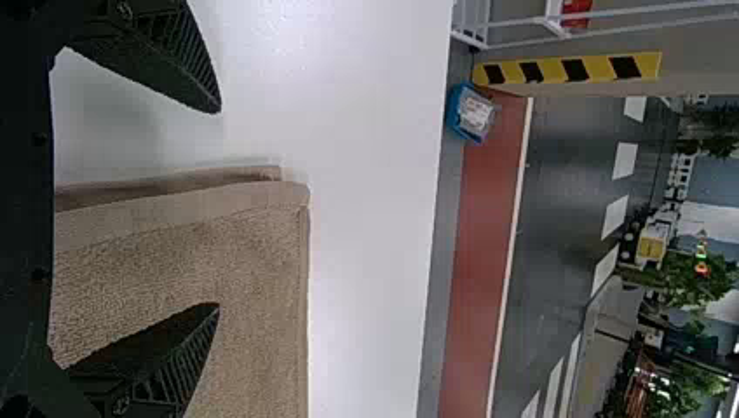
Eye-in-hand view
The camera depth at pixel column 584, row 354 is 6.0 metres.
From the camera's viewpoint, the closer of pixel column 279, row 281 and pixel column 682, row 263 is pixel column 279, row 281.
Relative to the camera, pixel column 466, row 235 sits at a depth of 2.3 metres.
Pixel column 696, row 307 sits deeper in the scene than pixel column 302, row 227, by 6.5 metres.
Pixel column 481, row 232 is at a depth of 2.4 metres.
Measured in 3D, the distance from pixel column 584, row 354 to pixel column 302, row 227 is 7.1 metres.
